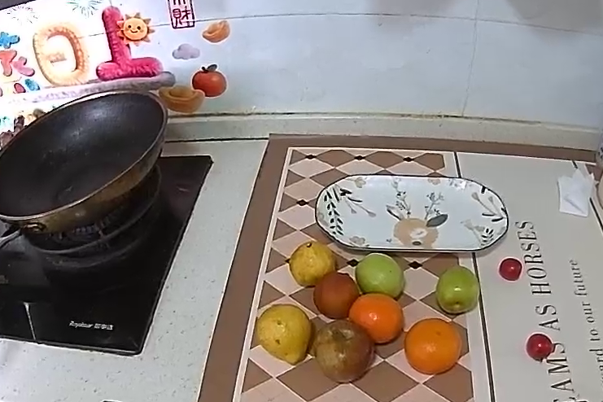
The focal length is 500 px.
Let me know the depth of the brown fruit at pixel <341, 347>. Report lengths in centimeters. 52.0 cm
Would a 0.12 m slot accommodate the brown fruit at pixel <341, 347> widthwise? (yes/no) yes
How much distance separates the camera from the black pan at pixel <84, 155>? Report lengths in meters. 0.737 m
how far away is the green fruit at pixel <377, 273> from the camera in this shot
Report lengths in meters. 0.599 m
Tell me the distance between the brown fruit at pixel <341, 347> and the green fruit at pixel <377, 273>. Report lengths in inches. 4.6 in
